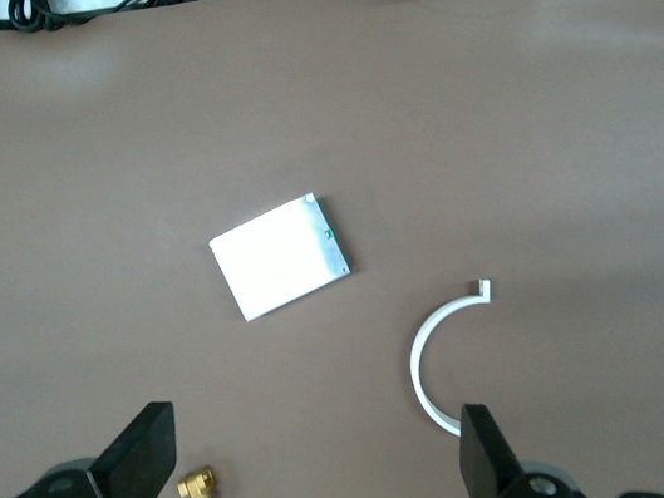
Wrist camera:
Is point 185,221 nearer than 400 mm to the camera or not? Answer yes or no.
no
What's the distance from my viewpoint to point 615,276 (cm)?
55.0 cm
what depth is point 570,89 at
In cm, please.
54.6 cm
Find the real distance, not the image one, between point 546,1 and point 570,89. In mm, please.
104 mm
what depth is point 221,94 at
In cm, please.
58.0 cm
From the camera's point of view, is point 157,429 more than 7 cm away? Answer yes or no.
yes
